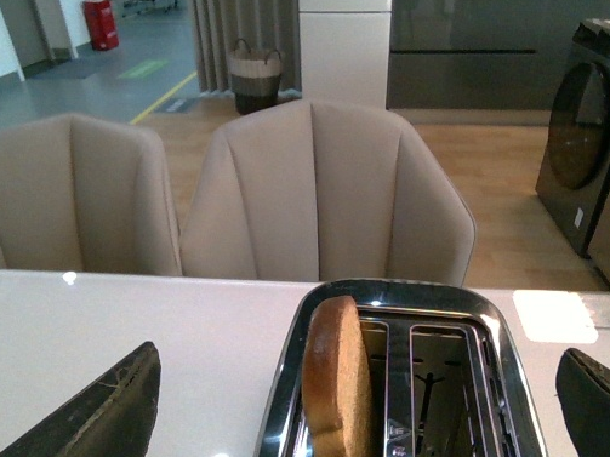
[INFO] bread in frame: yep
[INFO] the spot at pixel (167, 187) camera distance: 31.7 inches
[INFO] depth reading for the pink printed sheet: no pink printed sheet in this image
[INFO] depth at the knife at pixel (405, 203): knife not found
